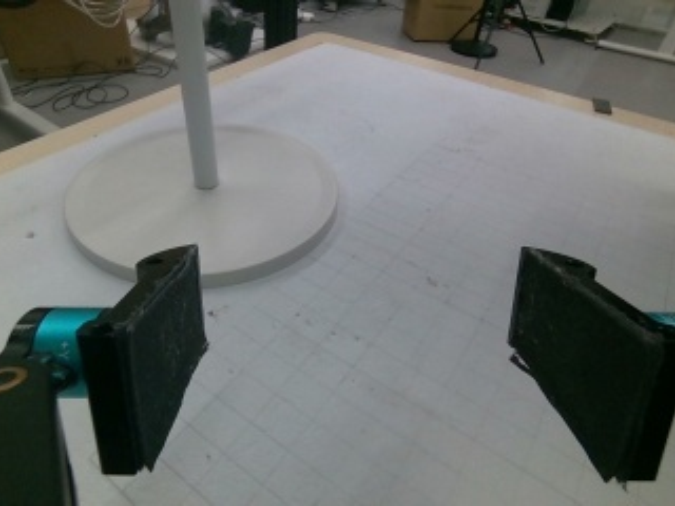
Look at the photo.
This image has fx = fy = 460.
(1) If I'm looking through this camera, how far away is the spot at (x=171, y=296)?
Solution: 8.3 centimeters
(2) How much more depth does the spot at (x=528, y=51) have than the spot at (x=298, y=129)?
Solution: 238.0 centimeters
(3) depth from camera for the spot at (x=543, y=241)
Solution: 35.8 centimeters
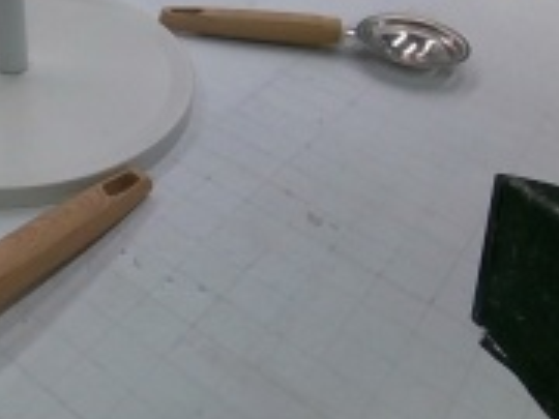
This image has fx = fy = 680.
(4) If I'm looking through this camera, how far away is the spot at (x=293, y=141)?
Solution: 37.7 centimeters
(5) depth from camera for the spot at (x=312, y=274)
Solution: 30.8 centimeters
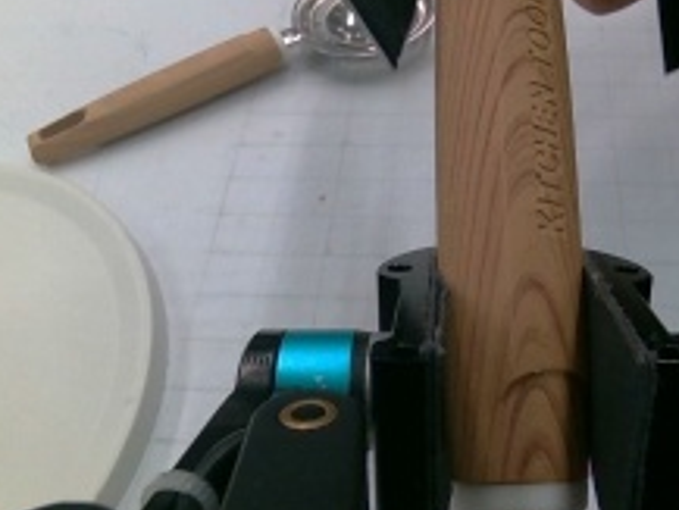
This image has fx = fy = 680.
(6) If I'm looking through this camera, how far away is the spot at (x=492, y=223)?
Solution: 7.9 centimeters
(7) depth from camera for the spot at (x=514, y=158)
Solution: 8.1 centimeters
